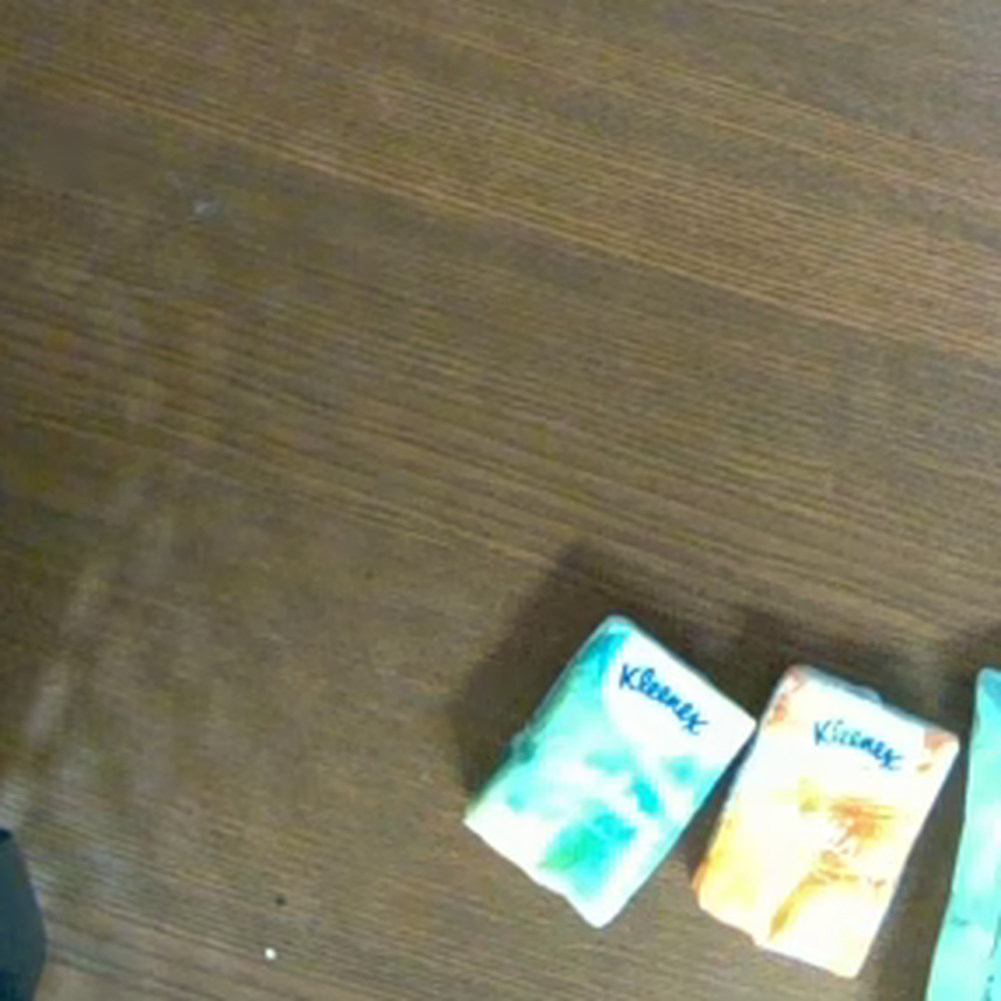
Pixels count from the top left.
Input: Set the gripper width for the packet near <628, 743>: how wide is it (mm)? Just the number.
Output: 53
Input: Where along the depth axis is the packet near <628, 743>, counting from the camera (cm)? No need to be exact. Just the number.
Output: 33
